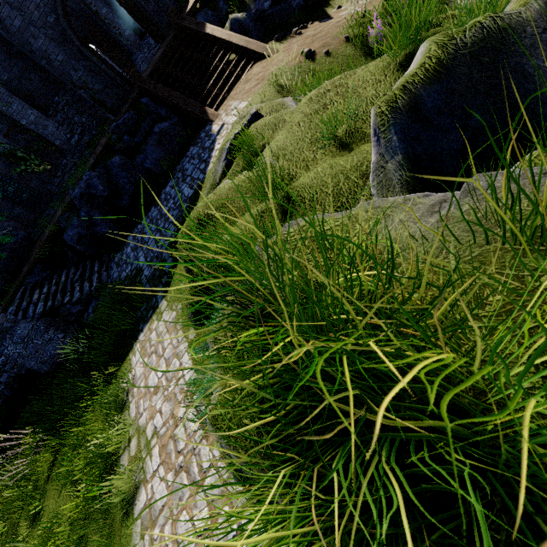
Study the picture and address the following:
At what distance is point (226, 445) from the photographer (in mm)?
1511

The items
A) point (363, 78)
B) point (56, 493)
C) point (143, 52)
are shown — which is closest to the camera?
point (363, 78)

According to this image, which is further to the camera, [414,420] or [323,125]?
[323,125]

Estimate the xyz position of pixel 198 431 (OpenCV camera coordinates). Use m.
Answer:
(-1.09, 2.29, 3.98)

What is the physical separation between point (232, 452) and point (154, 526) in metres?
3.85

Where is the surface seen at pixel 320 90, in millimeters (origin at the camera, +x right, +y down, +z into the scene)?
(836, -3291, 4910)

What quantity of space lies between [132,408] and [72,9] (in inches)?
1083

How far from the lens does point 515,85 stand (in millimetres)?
2414

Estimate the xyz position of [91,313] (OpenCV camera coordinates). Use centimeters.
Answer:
(-694, 151, 1040)

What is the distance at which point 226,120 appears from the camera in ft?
30.8

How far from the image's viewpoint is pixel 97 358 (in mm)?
7570

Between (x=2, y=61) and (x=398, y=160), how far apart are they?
19.7 m

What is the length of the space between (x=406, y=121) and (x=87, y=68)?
1611cm

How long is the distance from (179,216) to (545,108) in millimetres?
8171

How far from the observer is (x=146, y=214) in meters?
10.9

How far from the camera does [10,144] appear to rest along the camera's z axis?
46.1 feet

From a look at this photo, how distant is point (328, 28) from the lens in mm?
9742

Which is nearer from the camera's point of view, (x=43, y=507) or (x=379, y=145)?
(x=379, y=145)

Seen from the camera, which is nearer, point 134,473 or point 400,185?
point 400,185

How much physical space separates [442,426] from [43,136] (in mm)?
20341

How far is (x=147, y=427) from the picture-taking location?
16.2 ft

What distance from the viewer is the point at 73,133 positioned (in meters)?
15.2

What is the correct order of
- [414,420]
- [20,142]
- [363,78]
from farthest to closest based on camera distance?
1. [20,142]
2. [363,78]
3. [414,420]
